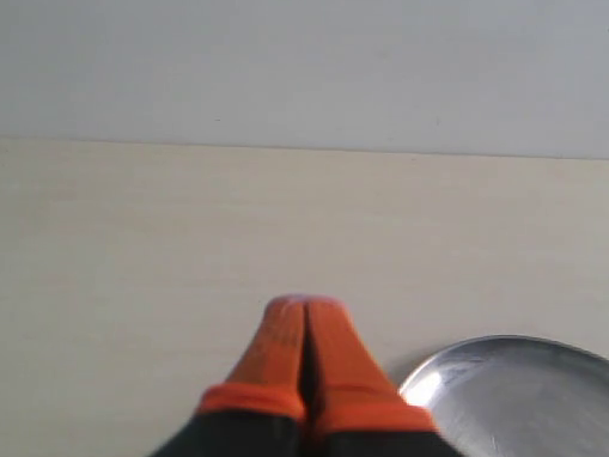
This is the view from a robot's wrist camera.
Q: Let me check the distance from the spot at pixel 40,202 to the spot at pixel 511,153. (Unit: centimetres) Round it.
A: approx. 52 cm
Q: Checking: how far is the spot at pixel 37,282 from my camera right now? (Unit: centimetres) Round it.
A: approx. 50 cm
Q: How much farther from the viewer is the spot at pixel 511,153 than the spot at pixel 40,202? (Unit: centimetres) Round it.
A: approx. 13 cm
Q: In this picture, how far from the camera is the spot at pixel 487,120? (Unit: centimetres) Round it.
A: approx. 67 cm
Q: Estimate, in the real 3D scene, the distance from the spot at pixel 487,120 to the spot at pixel 461,109. (Unit: centimetres) Round it.
A: approx. 4 cm
Q: Depth estimate for the spot at pixel 253,202, please. (Unit: centimetres) Round it.
A: approx. 60 cm
Q: Which is nearest the camera out of the spot at pixel 506,408 and the spot at pixel 461,109?
A: the spot at pixel 506,408
Q: From the spot at pixel 506,408, how far is the spot at pixel 253,202? (Unit: centimetres) Round it.
A: approx. 30 cm
